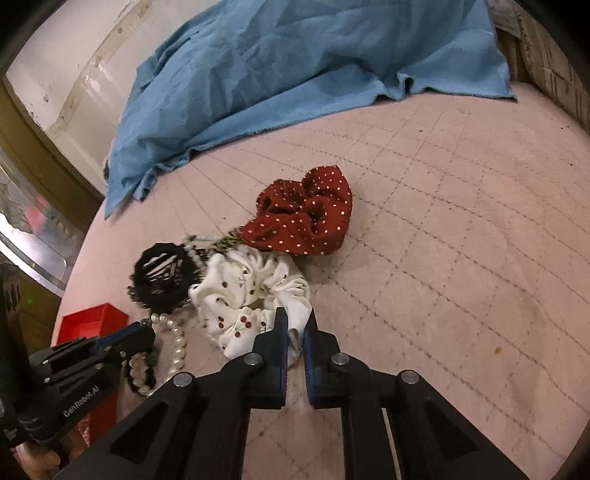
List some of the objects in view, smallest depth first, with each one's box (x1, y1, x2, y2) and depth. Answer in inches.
- red polka dot scrunchie: [241, 166, 352, 255]; 5.4 in
- pearl bracelet: [129, 313, 187, 397]; 6.1 in
- black hair tie: [128, 243, 201, 314]; 6.3 in

